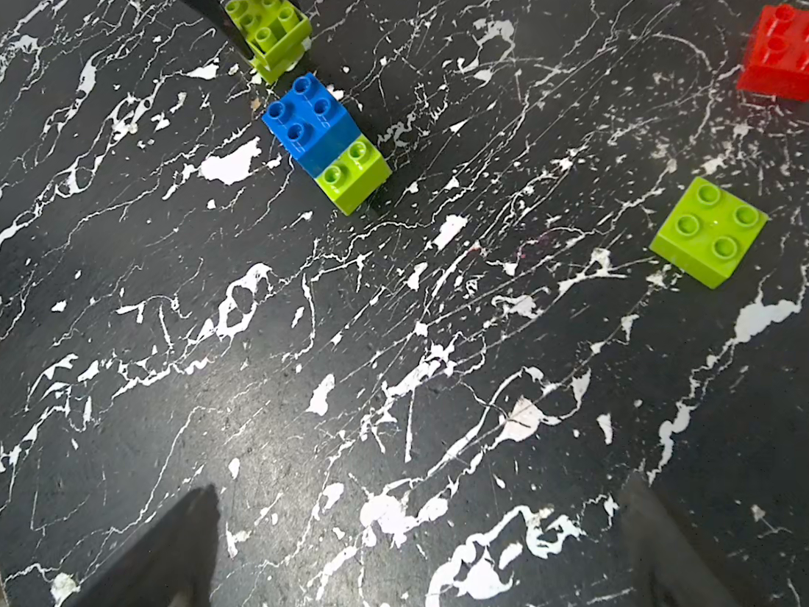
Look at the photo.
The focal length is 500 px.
- Does the blue brick at (312, 124) measure wider than 1 inch across? Reply YES or NO.
- YES
